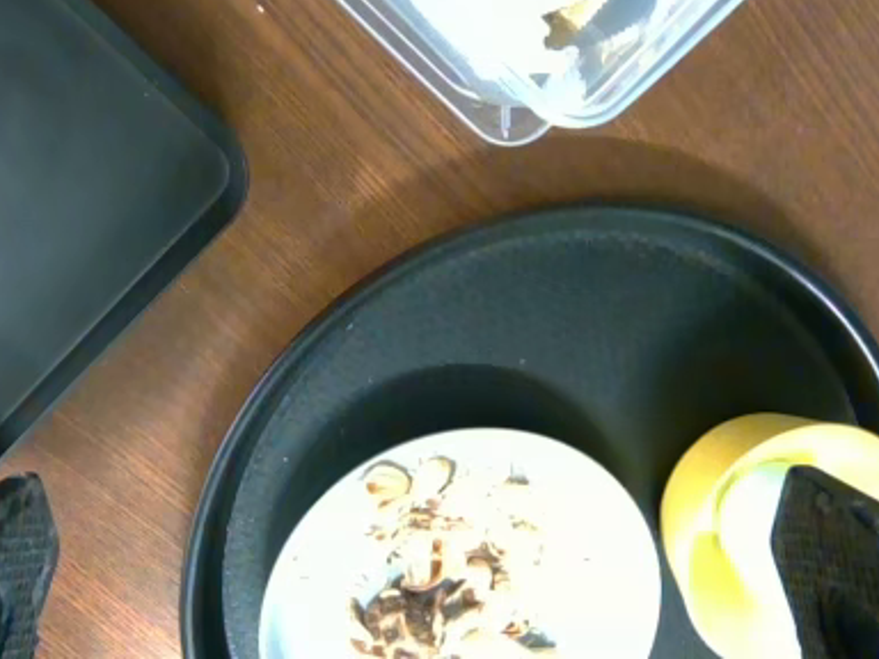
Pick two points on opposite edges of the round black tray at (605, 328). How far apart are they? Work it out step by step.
Actual span ≈ 30.6 cm
Edge pixels: (204, 488), (845, 308)
Apparent span = √((845 - 204)² + (488 - 308)²) = 666 px
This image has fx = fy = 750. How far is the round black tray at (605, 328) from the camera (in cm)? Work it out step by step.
Depth = focal length · actual span / apparent span = 750 · 30.6 / 666 = 34.5 cm
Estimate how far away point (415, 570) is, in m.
0.328
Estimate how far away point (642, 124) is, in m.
0.342
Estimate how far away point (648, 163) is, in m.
0.345
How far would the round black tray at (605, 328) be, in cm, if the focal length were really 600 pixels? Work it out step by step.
Depth = focal length · actual span / apparent span = 600 · 30.6 / 666 = 27.6 cm
